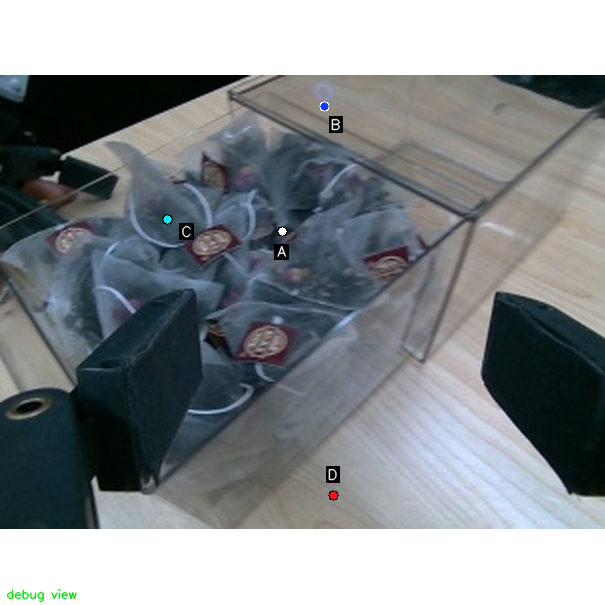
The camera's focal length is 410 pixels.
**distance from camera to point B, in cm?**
28.0 centimeters

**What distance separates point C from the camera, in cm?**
17.8 centimeters

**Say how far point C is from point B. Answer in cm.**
15.9 centimeters

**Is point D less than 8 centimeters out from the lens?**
no

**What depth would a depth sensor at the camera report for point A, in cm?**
19.7 centimeters

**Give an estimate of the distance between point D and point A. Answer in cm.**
13.0 centimeters

